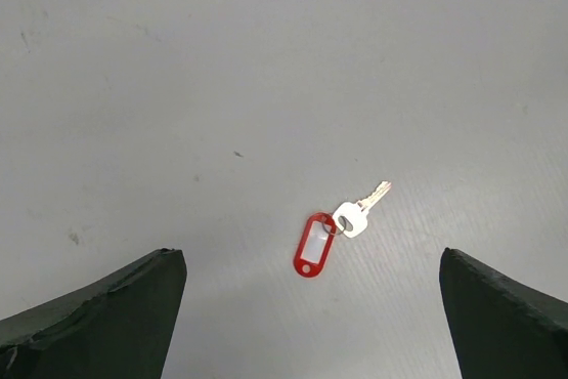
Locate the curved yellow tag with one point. I can't see the curved yellow tag here.
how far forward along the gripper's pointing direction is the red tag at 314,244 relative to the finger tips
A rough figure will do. 107 mm.
